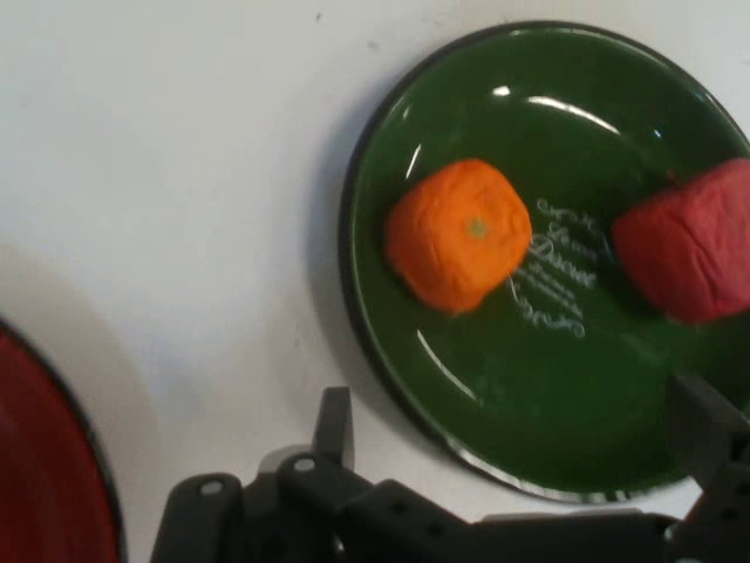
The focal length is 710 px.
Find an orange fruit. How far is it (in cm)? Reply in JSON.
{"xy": [457, 235], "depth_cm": 30.0}
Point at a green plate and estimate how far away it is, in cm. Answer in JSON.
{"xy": [491, 398], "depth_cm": 33.4}
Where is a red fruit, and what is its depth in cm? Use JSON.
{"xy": [688, 242], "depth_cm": 31.3}
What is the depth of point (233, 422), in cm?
31.1
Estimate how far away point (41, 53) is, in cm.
32.0
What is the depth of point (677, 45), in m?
0.40
